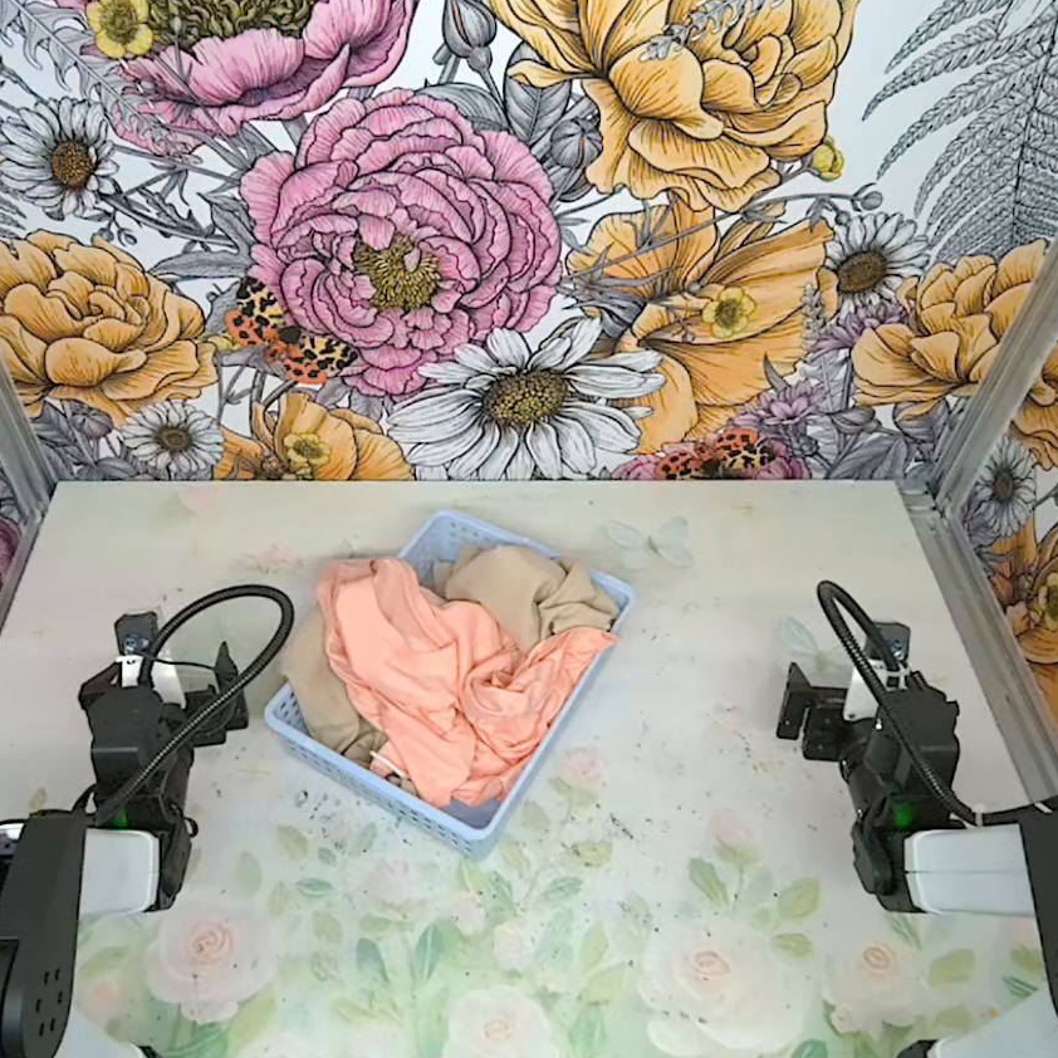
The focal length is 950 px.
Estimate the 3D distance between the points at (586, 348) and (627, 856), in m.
0.573
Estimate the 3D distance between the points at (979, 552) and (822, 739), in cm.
51.7
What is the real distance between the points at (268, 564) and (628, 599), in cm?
43.6
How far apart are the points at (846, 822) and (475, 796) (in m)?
0.368
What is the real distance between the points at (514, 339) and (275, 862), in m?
0.627
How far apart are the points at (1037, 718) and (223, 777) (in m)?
0.902
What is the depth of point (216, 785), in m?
0.972
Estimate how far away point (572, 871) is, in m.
0.916
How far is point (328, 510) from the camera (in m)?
1.242
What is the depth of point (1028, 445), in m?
1.123
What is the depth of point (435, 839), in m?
0.922
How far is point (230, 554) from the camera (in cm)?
117.1
